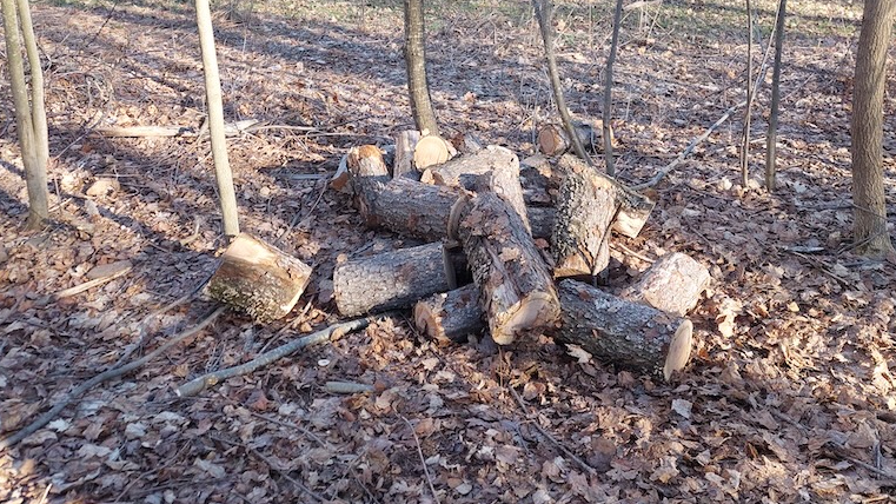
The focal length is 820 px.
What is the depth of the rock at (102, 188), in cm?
388.0
